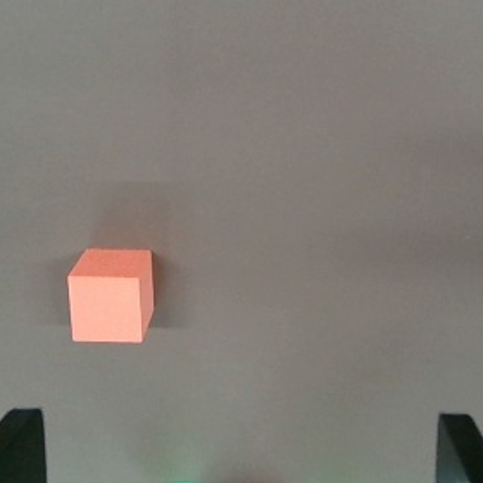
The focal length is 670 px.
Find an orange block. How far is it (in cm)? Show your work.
Location: (112, 295)
Endpoints: (111, 249), (111, 342)
Size in the image = 342 − 249 = 93 px
Physical size ≈ 8.3 cm
Depth = focal length × physical size ÷ size in the image = 670 × 8.3 ÷ 93 = 59.8 cm
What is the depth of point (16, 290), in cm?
62.7
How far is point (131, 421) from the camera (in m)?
0.678
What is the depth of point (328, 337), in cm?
65.2
